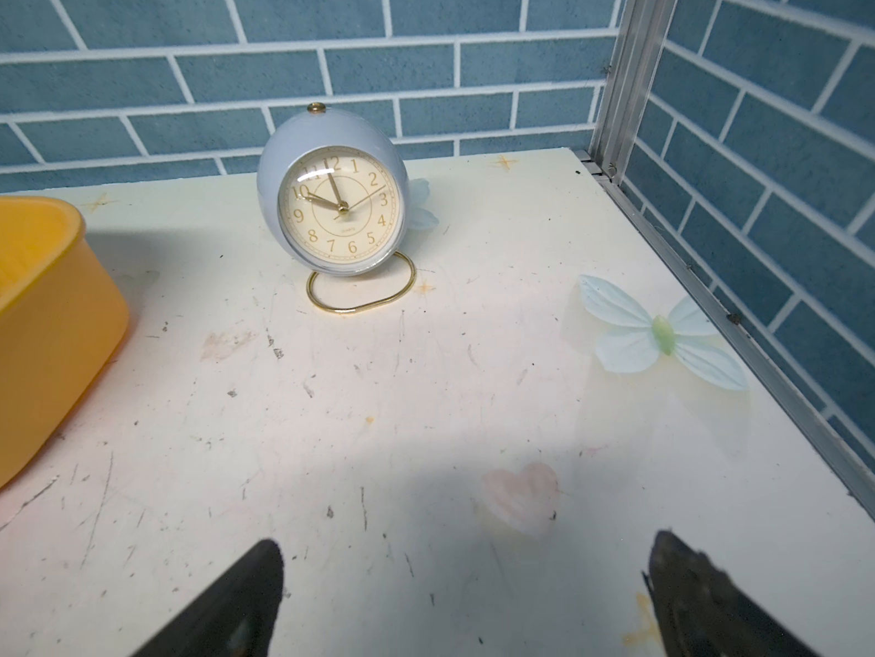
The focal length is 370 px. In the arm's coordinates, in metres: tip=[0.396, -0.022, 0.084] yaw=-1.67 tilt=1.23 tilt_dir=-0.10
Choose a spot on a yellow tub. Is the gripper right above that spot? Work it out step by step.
Yellow tub: pixel (38, 374)
Going straight down, the gripper lands at: (455, 611)
Error right in the picture ≈ -0.199 m
Error up in the picture ≈ 0.079 m
Picture right, in the arm's axes = (cos(yaw), sin(yaw)) = (cos(-1.67), sin(-1.67)) = (-0.099, -0.995)
Picture up, in the arm's axes = (-sin(yaw), cos(yaw)) = (0.995, -0.099)
Move = error right × picture right + error up × picture up = -0.199 × (-0.099, -0.995) + 0.079 × (0.995, -0.099) = (0.098, 0.190) m
New position = tip + move = (0.396, -0.022) + (0.098, 0.190) = (0.494, 0.168) m
Distance to move = √(0.098² + 0.190²) = 0.214 m
Lined up (within 0.02 m)? 0.214 ≥ 0.02, so no
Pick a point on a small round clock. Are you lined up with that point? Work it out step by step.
Small round clock: pixel (334, 182)
Going straight down, the gripper lands at: (455, 611)
Error right in the picture ≈ -0.071 m
Error up in the picture ≈ 0.176 m
Picture right, in the arm's axes = (cos(yaw), sin(yaw)) = (cos(-1.67), sin(-1.67)) = (-0.099, -0.995)
Picture up, in the arm's axes = (-sin(yaw), cos(yaw)) = (0.995, -0.099)
Move = error right × picture right + error up × picture up = -0.071 × (-0.099, -0.995) + 0.176 × (0.995, -0.099) = (0.182, 0.053) m
New position = tip + move = (0.396, -0.022) + (0.182, 0.053) = (0.578, 0.031) m
Distance to move = √(0.182² + 0.053²) = 0.190 m
Lined up (within 0.02 m)? 0.190 ≥ 0.02, so no
